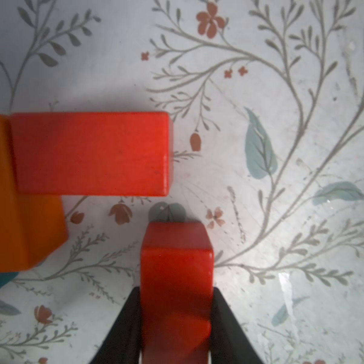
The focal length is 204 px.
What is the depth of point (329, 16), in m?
0.09
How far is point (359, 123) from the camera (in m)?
0.10
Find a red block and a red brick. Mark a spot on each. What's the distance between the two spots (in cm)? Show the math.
Red block: at (175, 258), depth ≈ 7.7 cm
Red brick: at (91, 154), depth ≈ 7.6 cm
Offset across the image ≈ 4.9 cm
Depth offset = 7.7 - 7.6 = 0.1 cm
Distance = sqrt(offset across the image^2 + depth offset^2) = sqrt(4.9^2 + 0.1^2) = 4.9 cm
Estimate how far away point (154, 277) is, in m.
0.08
